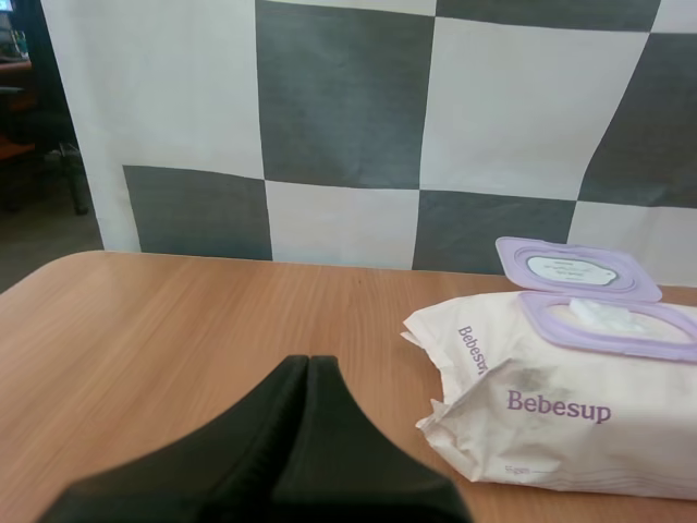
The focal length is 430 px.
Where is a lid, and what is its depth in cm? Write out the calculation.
Location: (579, 271)
Edge pixels: (501, 261), (651, 280)
Size in the image = sqrt((651 - 501)^2 + (280 - 261)^2) = 151 px
Physical size: about 11.1 cm
Depth = focal length * physical size / size in the image = 430 * 11.1 / 151 = 31.6 cm
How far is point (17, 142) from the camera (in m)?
2.007
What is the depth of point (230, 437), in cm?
7.1
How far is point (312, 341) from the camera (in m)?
0.349
